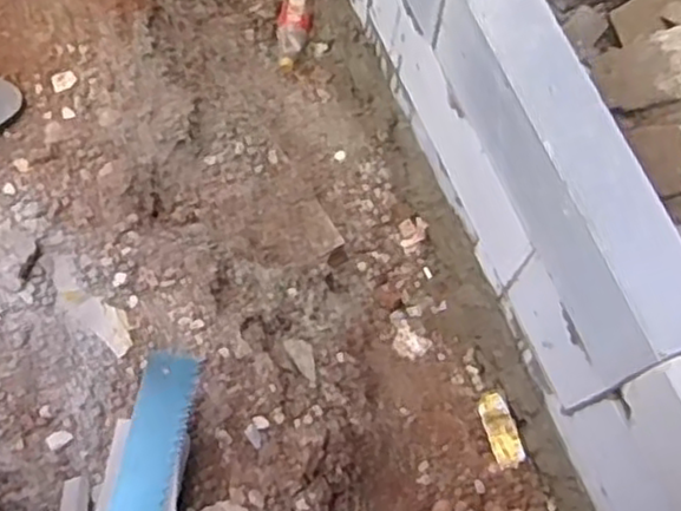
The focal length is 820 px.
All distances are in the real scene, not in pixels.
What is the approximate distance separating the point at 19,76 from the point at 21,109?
0.064 meters

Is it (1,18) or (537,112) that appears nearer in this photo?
(537,112)

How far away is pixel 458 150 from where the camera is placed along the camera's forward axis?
4.689 ft

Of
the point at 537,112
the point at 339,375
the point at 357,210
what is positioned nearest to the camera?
the point at 537,112

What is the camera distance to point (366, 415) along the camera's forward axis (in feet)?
4.908

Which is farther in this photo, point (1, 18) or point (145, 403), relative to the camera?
point (1, 18)

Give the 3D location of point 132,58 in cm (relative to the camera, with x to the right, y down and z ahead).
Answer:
(-37.8, -35.8, 150.1)

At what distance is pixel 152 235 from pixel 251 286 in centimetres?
19.3

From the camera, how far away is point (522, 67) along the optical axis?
1128 mm

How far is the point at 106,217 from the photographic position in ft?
4.453

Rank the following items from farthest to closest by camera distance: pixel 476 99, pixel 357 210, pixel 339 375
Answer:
pixel 357 210, pixel 339 375, pixel 476 99

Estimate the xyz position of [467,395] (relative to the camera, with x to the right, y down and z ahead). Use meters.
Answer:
(0.248, 0.273, 1.577)

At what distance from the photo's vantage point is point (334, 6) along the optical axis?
69.92 inches

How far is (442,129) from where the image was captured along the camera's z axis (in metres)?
1.476

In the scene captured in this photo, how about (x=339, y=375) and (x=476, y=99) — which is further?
(x=339, y=375)

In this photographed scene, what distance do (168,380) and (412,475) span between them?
0.560 meters

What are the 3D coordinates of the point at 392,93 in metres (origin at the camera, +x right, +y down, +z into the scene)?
(0.107, -0.331, 1.689)

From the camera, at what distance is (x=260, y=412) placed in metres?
1.292

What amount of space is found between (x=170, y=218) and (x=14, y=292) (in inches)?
11.45

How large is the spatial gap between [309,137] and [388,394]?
57.6 centimetres

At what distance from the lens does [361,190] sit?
5.605 ft

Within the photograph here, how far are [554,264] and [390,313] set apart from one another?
0.469 m

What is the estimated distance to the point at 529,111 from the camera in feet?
3.637
